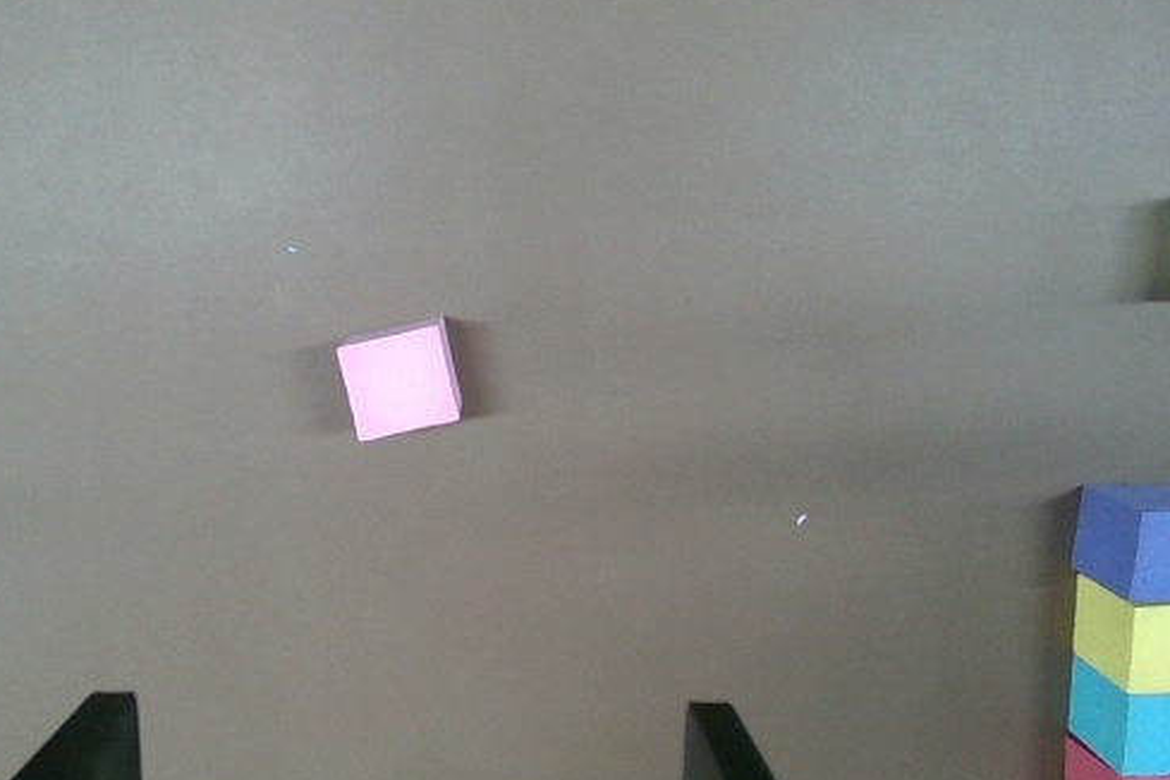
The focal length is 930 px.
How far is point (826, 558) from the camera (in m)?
0.64
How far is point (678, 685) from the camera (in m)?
0.66
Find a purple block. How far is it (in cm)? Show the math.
Position in the image: (1152, 544)
Opposite edges: (1150, 486), (1150, 601)
Apparent size = 601 - 486 = 115 px
Actual size: about 7.5 cm
Distance = focal length * actual size / apparent size = 930 * 7.5 / 115 = 60.7 cm
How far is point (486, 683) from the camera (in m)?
0.66
